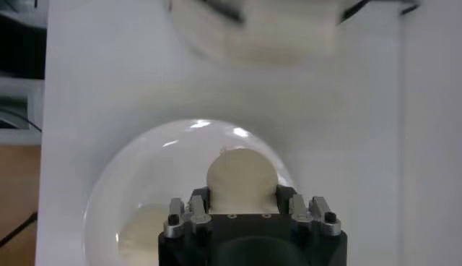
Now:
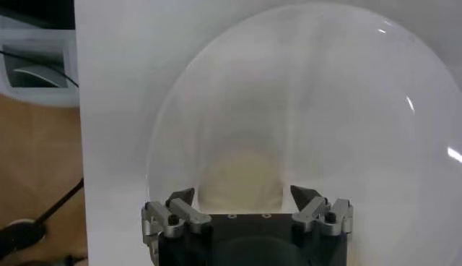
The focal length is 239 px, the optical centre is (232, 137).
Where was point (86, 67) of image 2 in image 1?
[49, 149]
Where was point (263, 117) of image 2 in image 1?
[169, 183]
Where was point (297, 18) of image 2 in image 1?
[188, 125]
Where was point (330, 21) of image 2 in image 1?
[209, 127]
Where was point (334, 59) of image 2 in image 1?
[214, 148]
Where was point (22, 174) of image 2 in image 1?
out of view
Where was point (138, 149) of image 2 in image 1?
[82, 204]
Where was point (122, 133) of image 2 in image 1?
[71, 193]
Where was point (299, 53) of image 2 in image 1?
[192, 144]
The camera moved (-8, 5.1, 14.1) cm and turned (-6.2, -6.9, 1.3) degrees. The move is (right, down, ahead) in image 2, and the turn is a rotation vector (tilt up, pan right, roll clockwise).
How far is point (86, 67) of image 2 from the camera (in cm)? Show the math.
In image 1: (49, 149)
Lens distortion: small
With the camera's turn undone = (49, 149) rotated by (6.2, 6.9, -1.3) degrees = (91, 127)
Shift in y = 127 − 67 = 60 px
Pixels from centre = 127 − 137 = -10 px
Depth = (focal length × move down − pixels from centre × move ahead) / shift = (239 × 5.1 − (-10) × 14.1) / 60 = (1218.9 − (-141)) / 60 = 1359.9 / 60 = 22.7 cm
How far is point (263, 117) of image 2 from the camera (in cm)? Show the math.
In image 1: (169, 183)
Lens distortion: small
With the camera's turn undone = (169, 183) rotated by (6.2, 6.9, -1.3) degrees = (200, 157)
Shift in x = 200 − 263 = -63 px
Pixels from centre = 200 − 232 = -32 px
Depth = (focal length × move right − pixels from centre × move ahead) / shift = (239 × (-8) − (-32) × 14.1) / (-63) = (-1912 − (-451.2)) / (-63) = -1460.8 / (-63) = 23.2 cm
